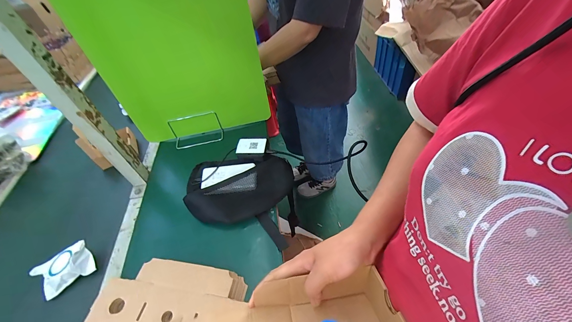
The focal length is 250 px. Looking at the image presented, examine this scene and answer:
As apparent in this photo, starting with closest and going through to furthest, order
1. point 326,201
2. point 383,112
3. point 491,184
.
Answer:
point 491,184 → point 326,201 → point 383,112

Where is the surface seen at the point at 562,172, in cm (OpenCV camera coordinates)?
(15.6, 0.7, 14.1)

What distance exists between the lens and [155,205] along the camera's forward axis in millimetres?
692

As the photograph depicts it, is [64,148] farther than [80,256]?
Yes

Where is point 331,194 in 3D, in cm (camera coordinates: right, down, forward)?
(26.8, 19.4, 147.1)

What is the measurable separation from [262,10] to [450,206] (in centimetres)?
100.4

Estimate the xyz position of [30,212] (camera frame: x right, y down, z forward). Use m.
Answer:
(-0.959, 0.192, 0.938)

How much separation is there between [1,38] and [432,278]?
2.352 ft

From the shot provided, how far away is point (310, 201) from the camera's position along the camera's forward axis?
1.451 metres

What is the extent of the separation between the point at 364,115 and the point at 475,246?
6.004 feet

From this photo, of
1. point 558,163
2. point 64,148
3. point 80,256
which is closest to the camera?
point 558,163

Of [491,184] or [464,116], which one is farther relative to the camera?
[464,116]

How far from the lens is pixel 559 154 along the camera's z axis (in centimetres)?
14.4

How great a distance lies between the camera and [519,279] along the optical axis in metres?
0.155

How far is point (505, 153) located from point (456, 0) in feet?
4.653

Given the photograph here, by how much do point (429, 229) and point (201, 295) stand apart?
17.02 inches

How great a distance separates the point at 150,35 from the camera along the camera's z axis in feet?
1.406

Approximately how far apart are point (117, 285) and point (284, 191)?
1.293 ft

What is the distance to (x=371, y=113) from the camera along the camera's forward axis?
6.334 ft

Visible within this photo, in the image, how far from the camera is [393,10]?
1.843m

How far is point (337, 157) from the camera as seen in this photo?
1178 millimetres

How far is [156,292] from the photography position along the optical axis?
0.487 meters

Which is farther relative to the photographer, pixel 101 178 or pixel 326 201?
pixel 326 201
